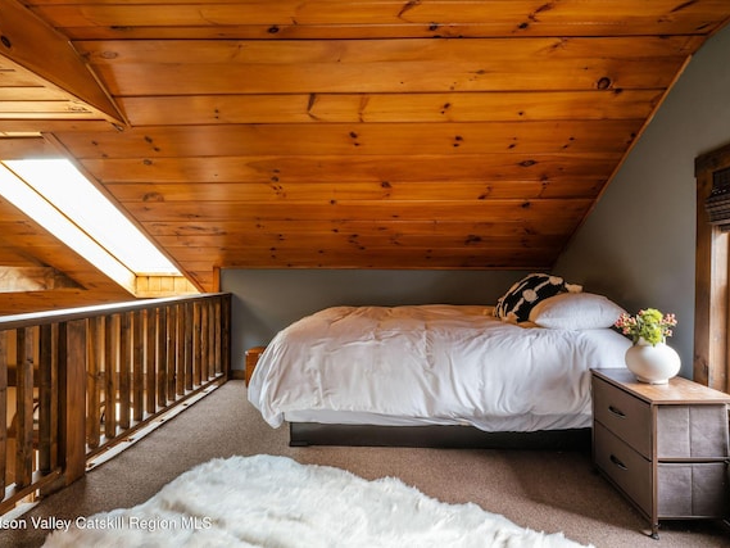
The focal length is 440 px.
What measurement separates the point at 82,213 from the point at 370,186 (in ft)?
8.15

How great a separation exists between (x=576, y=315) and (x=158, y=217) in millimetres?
3030

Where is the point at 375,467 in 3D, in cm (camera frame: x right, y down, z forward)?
(5, 94, 214)

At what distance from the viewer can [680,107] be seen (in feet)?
7.23

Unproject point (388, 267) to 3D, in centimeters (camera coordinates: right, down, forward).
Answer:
(22, -6, 407)

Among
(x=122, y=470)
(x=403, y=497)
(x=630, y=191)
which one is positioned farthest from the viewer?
(x=630, y=191)

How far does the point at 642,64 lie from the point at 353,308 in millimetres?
2393

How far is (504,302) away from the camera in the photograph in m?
2.95

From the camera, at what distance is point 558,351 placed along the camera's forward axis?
7.16 ft

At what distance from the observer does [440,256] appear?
3.85 meters

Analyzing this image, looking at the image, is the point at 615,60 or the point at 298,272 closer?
the point at 615,60

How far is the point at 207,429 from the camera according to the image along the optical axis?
8.91 feet

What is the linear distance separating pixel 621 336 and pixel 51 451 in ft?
9.14

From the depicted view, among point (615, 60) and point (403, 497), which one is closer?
point (403, 497)

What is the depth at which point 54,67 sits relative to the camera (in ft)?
6.92

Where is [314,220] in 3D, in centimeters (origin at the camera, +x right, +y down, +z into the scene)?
(-38, -42, 342)

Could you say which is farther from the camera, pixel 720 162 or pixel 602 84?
pixel 602 84

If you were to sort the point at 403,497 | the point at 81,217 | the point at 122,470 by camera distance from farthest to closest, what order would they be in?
the point at 81,217 > the point at 122,470 > the point at 403,497

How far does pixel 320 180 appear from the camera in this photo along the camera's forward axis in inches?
119

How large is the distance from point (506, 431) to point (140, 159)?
9.10ft

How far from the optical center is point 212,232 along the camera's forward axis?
11.9 ft

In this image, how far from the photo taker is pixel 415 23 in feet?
6.81

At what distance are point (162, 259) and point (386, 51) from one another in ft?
10.3
